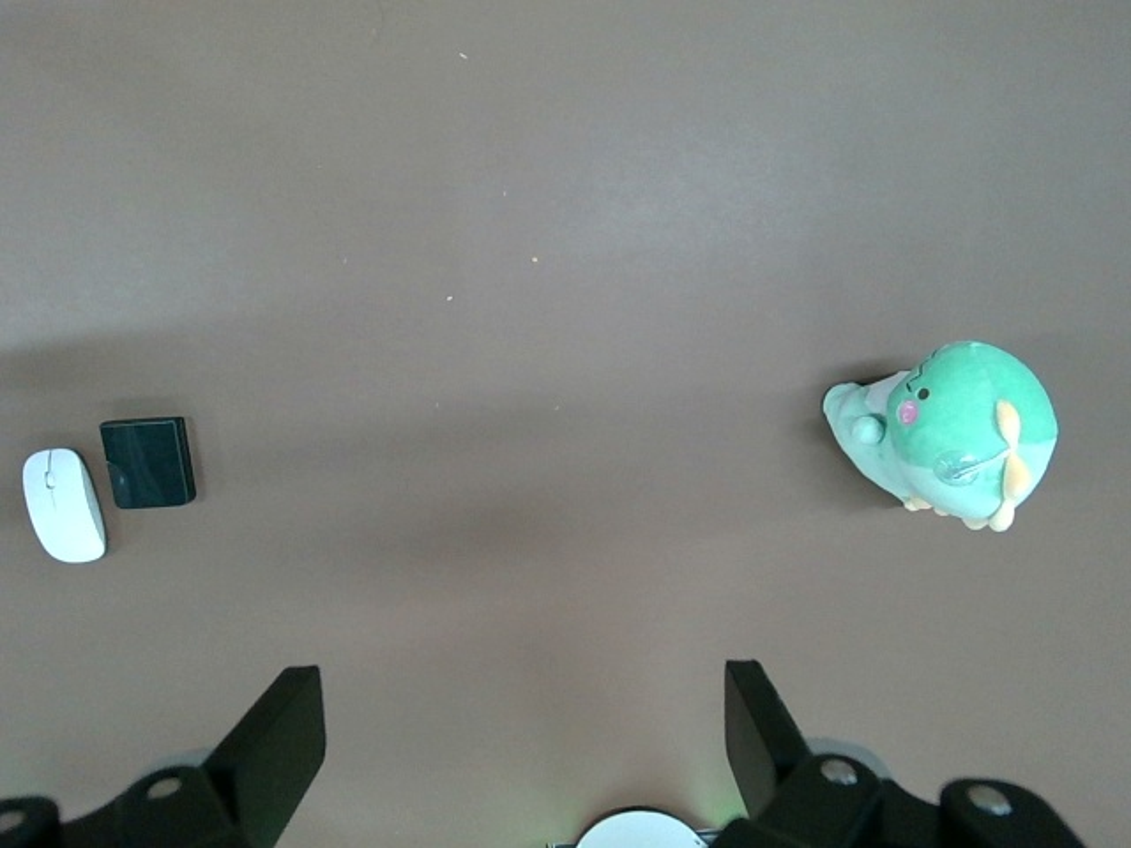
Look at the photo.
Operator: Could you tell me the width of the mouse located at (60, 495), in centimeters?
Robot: 6.1 cm
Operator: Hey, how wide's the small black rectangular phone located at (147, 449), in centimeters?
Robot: 7.7 cm
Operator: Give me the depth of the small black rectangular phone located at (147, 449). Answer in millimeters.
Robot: 625 mm
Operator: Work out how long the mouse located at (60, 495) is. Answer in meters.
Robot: 0.114 m
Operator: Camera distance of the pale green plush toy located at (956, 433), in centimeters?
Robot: 45.0 cm
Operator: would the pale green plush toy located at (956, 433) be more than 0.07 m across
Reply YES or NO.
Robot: YES
